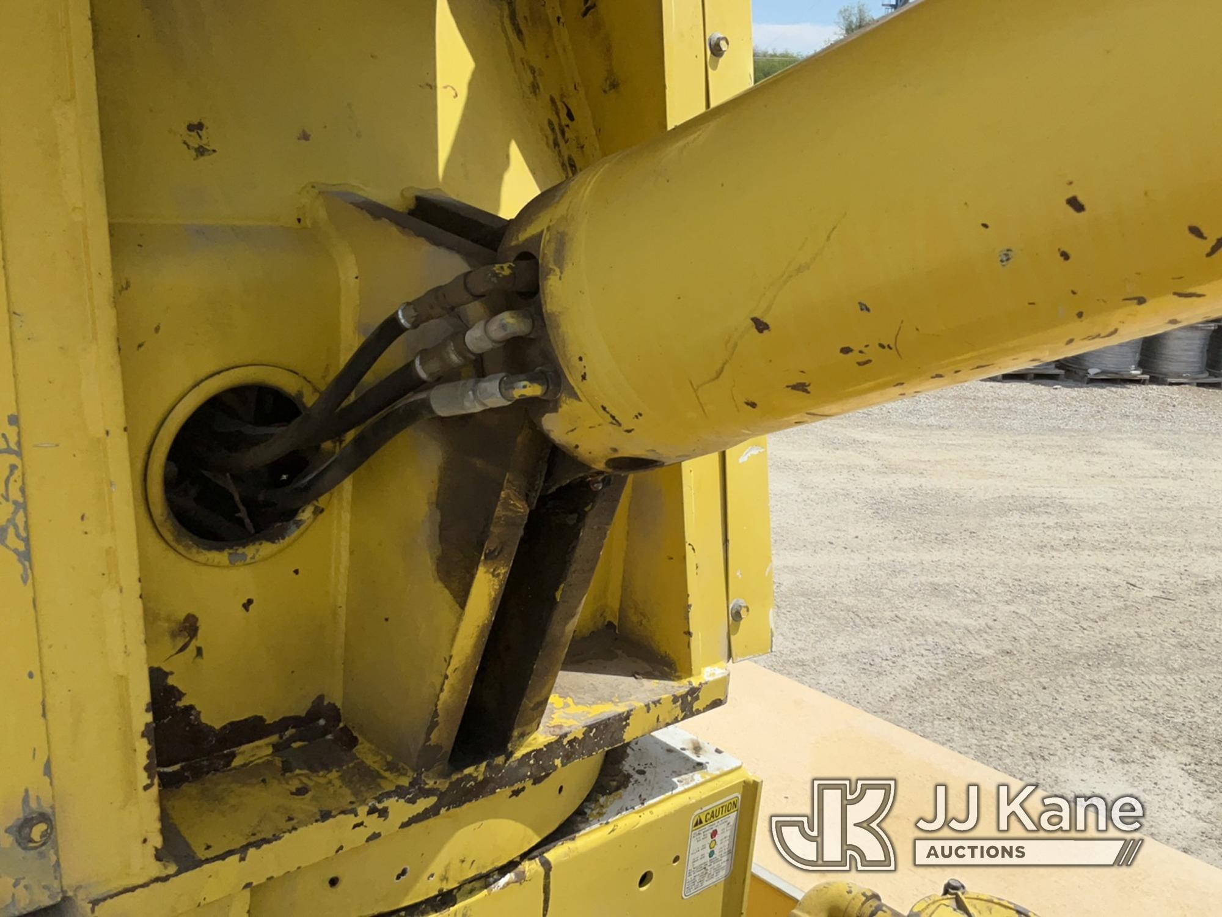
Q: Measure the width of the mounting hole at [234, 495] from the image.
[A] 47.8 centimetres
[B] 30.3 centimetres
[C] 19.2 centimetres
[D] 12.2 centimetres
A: [C] 19.2 centimetres
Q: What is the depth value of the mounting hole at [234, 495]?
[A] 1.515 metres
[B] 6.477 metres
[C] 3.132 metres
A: [A] 1.515 metres
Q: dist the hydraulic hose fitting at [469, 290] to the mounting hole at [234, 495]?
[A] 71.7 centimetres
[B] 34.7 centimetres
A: [B] 34.7 centimetres
